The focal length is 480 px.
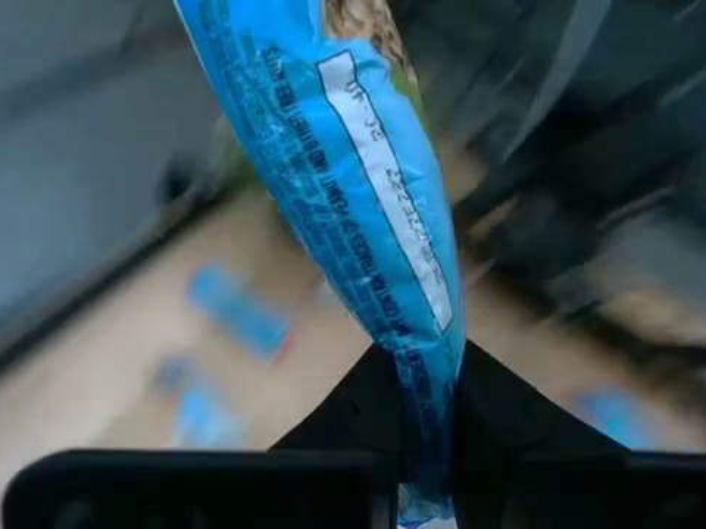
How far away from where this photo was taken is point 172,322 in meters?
0.50

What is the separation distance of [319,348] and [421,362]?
45.8 centimetres

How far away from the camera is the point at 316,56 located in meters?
0.07

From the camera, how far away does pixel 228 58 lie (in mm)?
69

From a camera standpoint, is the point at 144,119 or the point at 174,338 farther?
the point at 144,119

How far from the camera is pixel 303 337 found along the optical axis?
533mm

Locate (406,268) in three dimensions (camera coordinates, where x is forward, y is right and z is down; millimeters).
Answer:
(77, 9, 1)

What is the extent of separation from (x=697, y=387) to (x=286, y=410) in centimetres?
54.6

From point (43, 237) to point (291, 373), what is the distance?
1396 millimetres

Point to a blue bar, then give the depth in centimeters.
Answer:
(347, 175), 7.2 centimeters

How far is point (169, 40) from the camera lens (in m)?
2.38

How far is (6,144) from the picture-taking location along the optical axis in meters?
1.71

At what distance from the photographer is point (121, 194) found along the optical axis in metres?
1.71

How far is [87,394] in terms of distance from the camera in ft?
1.43

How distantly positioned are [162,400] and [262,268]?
0.19 meters

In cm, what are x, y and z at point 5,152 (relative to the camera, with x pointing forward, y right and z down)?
(168.9, -124.6, -40.3)

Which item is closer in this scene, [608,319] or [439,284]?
[439,284]

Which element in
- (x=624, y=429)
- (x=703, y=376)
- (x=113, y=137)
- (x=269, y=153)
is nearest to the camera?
(x=269, y=153)
